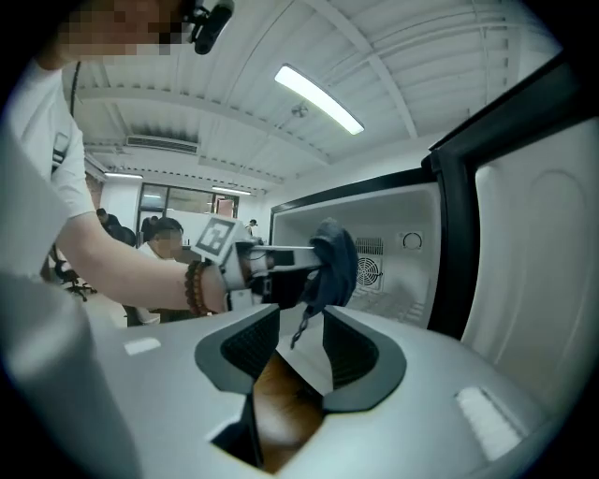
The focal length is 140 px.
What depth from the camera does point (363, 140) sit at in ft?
6.764

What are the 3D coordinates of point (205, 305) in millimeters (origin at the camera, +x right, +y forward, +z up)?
(-138, 169, -99)

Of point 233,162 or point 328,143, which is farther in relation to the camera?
point 233,162

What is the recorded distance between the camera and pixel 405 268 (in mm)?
303

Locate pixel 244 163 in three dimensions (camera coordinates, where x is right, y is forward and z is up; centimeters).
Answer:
(-138.7, 309.2, 180.0)

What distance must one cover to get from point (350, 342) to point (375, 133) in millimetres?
2723

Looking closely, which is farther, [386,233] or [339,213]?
[386,233]

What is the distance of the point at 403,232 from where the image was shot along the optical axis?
0.312 metres

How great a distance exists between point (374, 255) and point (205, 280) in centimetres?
39.6

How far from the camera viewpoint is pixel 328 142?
2.291 metres

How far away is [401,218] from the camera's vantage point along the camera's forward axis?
274 mm

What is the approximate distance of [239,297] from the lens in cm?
16.2

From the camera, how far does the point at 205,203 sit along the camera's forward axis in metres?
3.797

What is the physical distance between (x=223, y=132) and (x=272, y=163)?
4.390ft

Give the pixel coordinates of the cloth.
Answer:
[336, 258]

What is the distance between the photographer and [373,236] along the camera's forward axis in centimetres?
37.8

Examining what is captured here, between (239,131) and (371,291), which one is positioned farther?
(239,131)

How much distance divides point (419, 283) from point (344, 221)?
0.254 meters
